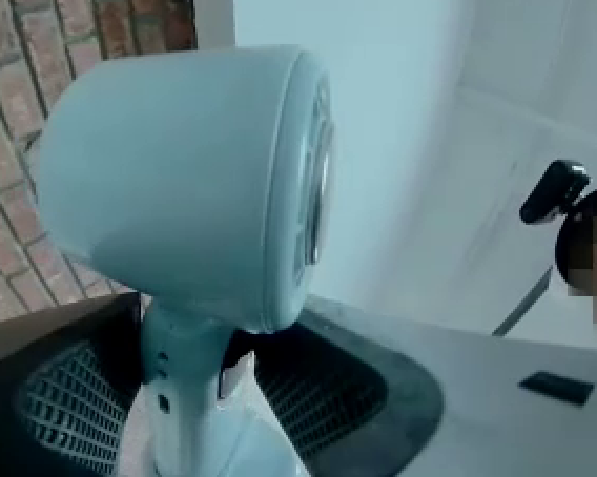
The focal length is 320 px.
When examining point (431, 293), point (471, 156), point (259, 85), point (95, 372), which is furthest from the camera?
point (431, 293)

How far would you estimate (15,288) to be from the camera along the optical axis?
1.431ft

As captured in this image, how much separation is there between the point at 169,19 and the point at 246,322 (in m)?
0.500

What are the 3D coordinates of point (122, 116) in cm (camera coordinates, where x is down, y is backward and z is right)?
(-2.5, -5.7, -3.7)

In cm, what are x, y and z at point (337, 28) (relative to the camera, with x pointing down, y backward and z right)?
(-37.1, -51.1, 9.3)

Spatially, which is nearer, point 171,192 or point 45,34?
point 171,192

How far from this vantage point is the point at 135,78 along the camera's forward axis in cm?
5.9

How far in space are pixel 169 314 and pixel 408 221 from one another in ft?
7.905

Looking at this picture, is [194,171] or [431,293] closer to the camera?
[194,171]

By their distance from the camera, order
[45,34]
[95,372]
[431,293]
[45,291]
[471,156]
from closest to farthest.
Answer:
[95,372], [45,34], [45,291], [471,156], [431,293]

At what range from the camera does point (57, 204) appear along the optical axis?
0.207 ft

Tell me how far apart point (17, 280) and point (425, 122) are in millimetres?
1527

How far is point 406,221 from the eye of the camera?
2.307m

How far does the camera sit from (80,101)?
5.8cm

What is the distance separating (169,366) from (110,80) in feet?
0.265

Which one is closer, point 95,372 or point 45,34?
point 95,372

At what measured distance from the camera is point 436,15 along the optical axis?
902 millimetres

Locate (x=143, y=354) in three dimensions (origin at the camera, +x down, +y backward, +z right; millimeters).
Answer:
(38, -92, -44)

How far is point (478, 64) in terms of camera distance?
1469 mm

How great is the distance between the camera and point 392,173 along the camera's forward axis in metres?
1.301

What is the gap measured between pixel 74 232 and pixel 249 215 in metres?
0.045

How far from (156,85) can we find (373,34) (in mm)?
731

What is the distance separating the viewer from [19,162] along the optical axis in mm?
327
